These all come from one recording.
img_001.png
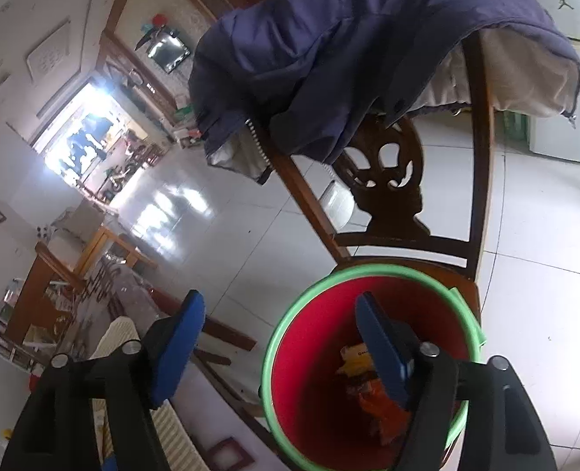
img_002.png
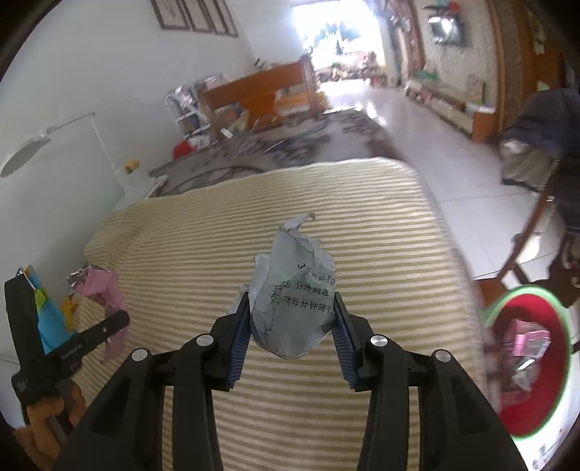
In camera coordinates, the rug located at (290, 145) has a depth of 496 millimetres.
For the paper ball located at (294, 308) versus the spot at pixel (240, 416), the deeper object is the spot at pixel (240, 416).
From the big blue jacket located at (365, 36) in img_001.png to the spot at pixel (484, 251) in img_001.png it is 927 millimetres.
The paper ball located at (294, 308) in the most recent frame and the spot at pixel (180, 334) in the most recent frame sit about 208 millimetres from each other.
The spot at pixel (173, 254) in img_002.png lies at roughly 342 millimetres from the camera.
